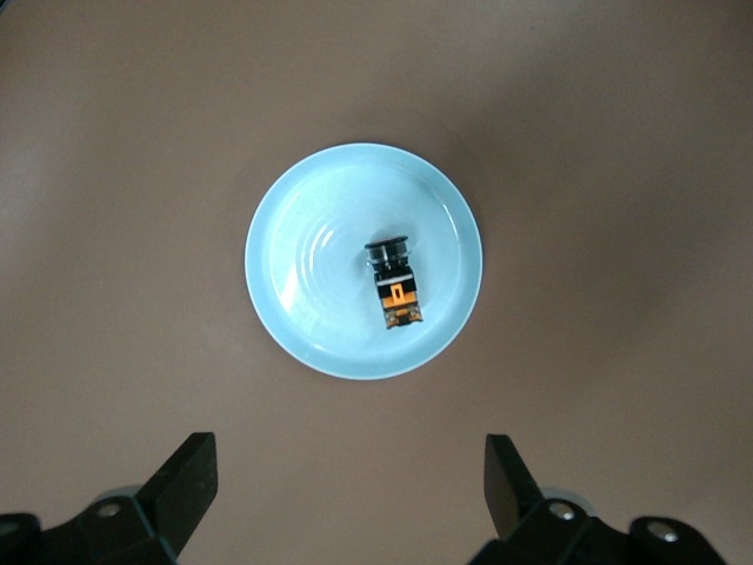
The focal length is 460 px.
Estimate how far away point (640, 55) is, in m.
0.35
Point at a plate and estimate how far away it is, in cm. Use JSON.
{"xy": [294, 294], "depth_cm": 36.9}
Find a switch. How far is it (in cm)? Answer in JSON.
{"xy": [393, 283], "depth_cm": 34.0}
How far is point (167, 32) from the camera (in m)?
0.34
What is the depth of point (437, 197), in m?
0.35
